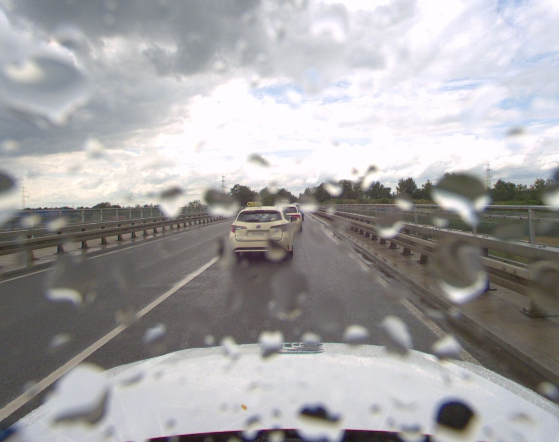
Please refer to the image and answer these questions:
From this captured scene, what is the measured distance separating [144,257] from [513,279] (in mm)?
9254

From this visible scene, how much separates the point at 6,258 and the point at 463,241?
1205 cm

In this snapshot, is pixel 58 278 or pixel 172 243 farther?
pixel 172 243

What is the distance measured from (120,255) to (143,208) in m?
15.6

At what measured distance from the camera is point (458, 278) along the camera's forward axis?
6.67 metres

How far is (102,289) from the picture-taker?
6.89 metres

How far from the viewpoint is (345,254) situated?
35.7 ft

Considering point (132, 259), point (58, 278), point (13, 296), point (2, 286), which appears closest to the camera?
point (13, 296)

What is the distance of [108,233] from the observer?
46.6 feet

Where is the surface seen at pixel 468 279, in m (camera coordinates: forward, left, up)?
(6.55, -3.30, -1.00)

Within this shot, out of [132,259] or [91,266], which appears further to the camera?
[132,259]

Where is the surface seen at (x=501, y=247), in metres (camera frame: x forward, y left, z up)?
(5.13, -3.06, -0.35)

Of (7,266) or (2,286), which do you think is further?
(7,266)

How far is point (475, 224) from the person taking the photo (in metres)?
8.19

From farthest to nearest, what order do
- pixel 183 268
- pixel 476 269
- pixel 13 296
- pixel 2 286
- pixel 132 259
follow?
pixel 132 259 → pixel 183 268 → pixel 2 286 → pixel 13 296 → pixel 476 269

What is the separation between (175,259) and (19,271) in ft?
11.7

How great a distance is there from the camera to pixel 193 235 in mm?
18723

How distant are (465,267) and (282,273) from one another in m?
3.67

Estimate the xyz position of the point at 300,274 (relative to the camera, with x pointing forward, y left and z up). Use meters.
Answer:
(8.02, -0.47, -1.11)

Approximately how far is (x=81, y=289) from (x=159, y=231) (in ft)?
44.6

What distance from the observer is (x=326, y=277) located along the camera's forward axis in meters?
7.62

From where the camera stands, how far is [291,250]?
10333mm

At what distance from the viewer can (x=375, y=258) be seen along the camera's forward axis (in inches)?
386
